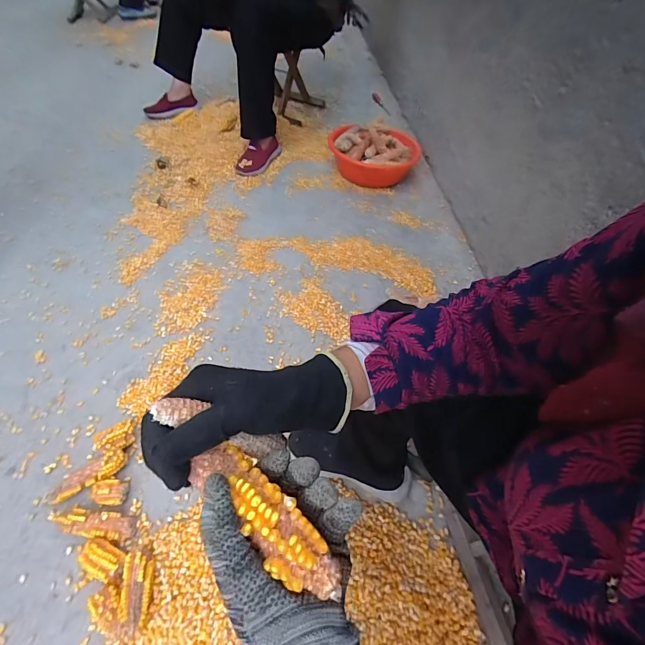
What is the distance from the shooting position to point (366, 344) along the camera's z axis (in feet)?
1.041

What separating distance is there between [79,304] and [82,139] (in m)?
1.105

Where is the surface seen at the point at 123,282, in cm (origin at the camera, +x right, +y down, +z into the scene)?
(-59.6, -12.0, 111.3)

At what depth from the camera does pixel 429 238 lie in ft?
4.252

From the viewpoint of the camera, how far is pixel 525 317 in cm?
27.7

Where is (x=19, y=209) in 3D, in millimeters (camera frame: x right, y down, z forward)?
(-1112, -417, 1367)

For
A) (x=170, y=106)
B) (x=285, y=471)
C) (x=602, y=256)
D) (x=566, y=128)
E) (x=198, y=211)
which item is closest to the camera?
(x=602, y=256)

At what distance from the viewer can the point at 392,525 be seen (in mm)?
693

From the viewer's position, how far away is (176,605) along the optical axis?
0.592 m

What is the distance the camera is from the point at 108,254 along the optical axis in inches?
46.92

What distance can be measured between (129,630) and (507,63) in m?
1.551

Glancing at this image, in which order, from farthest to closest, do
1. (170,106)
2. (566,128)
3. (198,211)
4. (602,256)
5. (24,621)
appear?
(170,106)
(198,211)
(566,128)
(24,621)
(602,256)

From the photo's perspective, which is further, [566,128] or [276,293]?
[276,293]

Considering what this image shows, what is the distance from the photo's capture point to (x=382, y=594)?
0.610 m

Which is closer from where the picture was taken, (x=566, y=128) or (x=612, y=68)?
(x=612, y=68)

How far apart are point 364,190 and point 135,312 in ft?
3.217

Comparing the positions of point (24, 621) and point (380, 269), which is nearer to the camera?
point (24, 621)

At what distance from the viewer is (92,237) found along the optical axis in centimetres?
125.5

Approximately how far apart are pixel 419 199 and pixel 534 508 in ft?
4.574

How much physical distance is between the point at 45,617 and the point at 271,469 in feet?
2.157

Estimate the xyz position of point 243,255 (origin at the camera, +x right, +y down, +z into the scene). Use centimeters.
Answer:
(-24.9, -21.5, 117.3)

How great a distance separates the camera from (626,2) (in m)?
0.602

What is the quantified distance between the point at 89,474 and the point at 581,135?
1.183 m
